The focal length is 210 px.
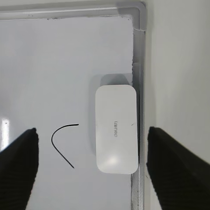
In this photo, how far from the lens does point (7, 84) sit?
0.369m

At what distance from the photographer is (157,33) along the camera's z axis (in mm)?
341

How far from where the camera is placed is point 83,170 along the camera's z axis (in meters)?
0.355

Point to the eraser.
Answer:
(116, 129)

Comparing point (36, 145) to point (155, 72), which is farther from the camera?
point (155, 72)

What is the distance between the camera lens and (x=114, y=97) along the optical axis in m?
0.342

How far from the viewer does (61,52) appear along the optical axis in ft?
1.165

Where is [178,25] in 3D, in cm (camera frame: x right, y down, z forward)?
(11.3, -12.4, 33.7)

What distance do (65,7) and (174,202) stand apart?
13.60 inches

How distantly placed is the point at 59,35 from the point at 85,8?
0.063 m

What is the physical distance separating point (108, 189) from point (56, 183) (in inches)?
3.47

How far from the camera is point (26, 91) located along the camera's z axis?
365 millimetres

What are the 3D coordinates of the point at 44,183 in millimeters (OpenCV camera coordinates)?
(-102, 132, 364)

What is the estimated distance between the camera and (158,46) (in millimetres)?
342

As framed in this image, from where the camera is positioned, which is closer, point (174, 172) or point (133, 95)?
point (174, 172)

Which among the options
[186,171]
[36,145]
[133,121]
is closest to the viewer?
[186,171]

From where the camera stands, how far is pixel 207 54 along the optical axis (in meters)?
0.334

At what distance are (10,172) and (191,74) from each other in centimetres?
31.4
